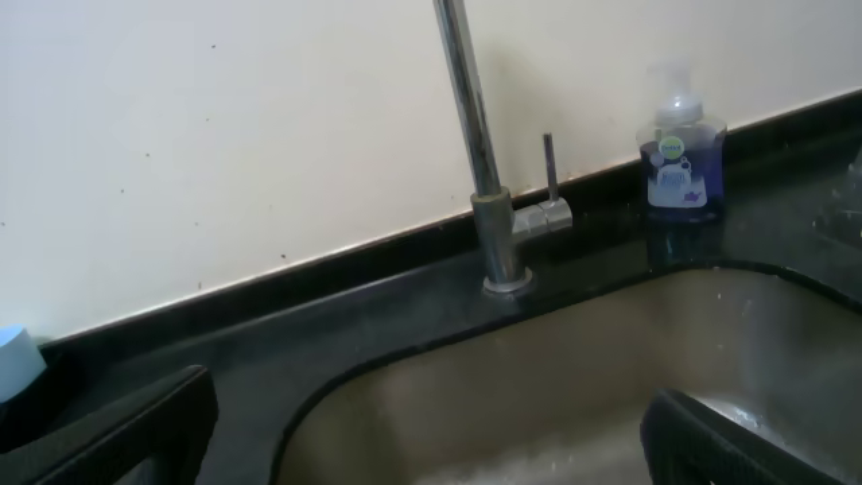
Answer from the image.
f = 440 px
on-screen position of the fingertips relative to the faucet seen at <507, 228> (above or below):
below
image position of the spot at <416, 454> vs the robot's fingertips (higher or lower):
lower
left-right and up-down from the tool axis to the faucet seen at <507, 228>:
2.6 inches right, 4.1 inches down
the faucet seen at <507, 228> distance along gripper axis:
11.9 inches
